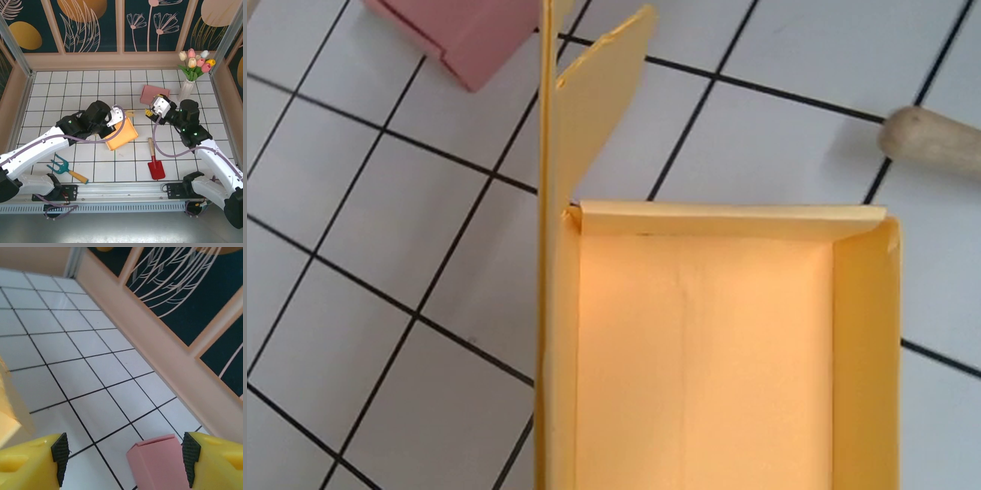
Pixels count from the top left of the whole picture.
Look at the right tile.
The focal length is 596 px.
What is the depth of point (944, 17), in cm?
29.4
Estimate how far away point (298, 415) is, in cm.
38.2
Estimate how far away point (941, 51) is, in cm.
29.0
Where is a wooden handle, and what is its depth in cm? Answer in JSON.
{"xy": [954, 148], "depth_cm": 24.4}
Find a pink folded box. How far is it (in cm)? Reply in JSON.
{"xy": [462, 6], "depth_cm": 35.9}
